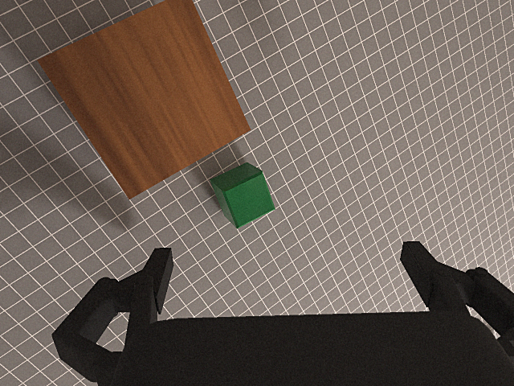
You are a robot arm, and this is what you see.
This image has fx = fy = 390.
end-effector offset to the cube at (x=242, y=194)	20 mm left, 26 mm up and 10 mm forward.
the block at (x=148, y=93) horizontal side vs hand	Left.
Up/down (gripper camera) from the gripper's centerline to the spot at (x=326, y=269)	Down.
planar end effector move to the spot at (x=438, y=122)	96 mm right and 35 mm up.
jaw tip to the spot at (x=453, y=46) distance	155 mm.
